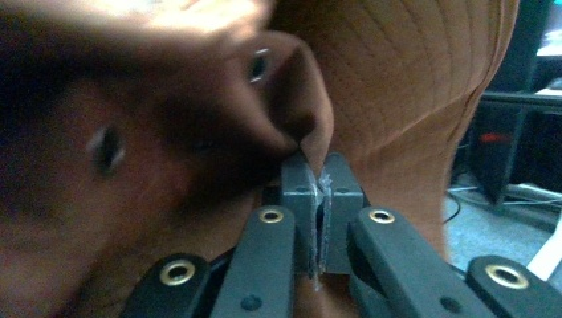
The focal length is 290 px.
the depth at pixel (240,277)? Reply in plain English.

The depth is 0.056 metres.

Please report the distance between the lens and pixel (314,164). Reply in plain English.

0.109 metres from the camera.

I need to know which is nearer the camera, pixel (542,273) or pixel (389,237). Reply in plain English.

I'd say pixel (389,237).

